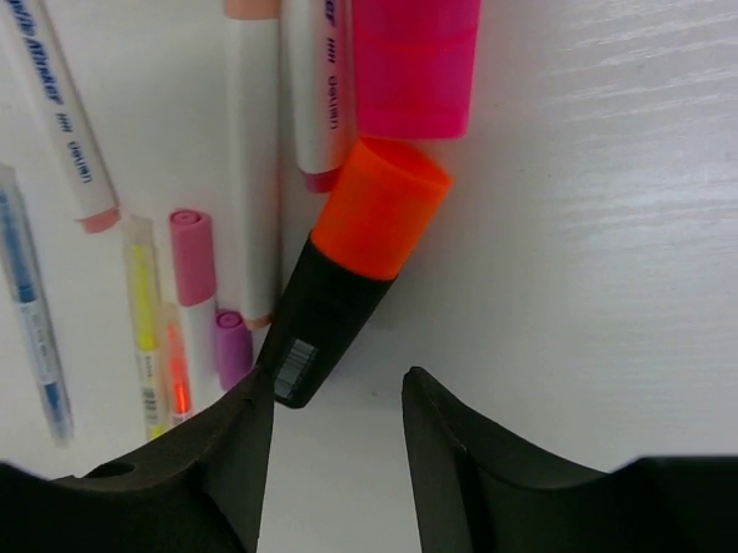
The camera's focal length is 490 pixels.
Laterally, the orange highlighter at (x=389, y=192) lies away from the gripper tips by 13 mm right.
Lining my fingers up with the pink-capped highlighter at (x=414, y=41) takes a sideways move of 17 mm right.
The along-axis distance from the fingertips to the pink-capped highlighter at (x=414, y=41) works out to 24 mm.
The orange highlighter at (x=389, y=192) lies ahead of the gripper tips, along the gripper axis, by 16 mm.
